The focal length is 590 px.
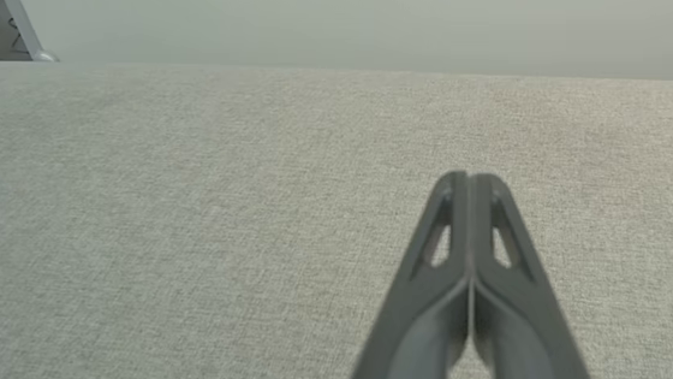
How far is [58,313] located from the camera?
11.83 inches

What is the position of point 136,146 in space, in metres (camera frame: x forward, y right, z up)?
(0.407, -0.126, 0.029)

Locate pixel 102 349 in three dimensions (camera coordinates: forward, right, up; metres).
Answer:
(0.280, -0.097, -0.067)

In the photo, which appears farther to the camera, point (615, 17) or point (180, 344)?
point (615, 17)

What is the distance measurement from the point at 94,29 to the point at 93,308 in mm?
654

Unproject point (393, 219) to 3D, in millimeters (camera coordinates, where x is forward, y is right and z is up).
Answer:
(311, 30, -16)

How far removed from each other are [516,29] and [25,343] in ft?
1.73

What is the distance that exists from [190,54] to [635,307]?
2.282 ft

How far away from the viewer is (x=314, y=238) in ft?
1.02

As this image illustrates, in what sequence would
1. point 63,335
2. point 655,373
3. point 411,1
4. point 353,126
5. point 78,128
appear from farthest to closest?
1. point 411,1
2. point 78,128
3. point 353,126
4. point 63,335
5. point 655,373

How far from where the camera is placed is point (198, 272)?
0.30 m

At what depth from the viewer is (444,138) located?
1.206 feet

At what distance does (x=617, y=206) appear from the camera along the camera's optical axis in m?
0.29

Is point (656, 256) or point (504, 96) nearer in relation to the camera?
point (656, 256)

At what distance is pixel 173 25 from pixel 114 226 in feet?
1.71

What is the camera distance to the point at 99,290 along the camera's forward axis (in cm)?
30.8

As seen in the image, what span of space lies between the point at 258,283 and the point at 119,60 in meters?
0.68

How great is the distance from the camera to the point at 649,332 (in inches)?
9.16

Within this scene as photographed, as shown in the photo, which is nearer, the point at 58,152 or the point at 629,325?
the point at 629,325

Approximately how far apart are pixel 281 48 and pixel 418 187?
477mm

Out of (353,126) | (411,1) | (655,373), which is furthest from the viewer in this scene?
(411,1)

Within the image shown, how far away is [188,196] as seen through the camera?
353mm

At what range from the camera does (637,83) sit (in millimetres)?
419
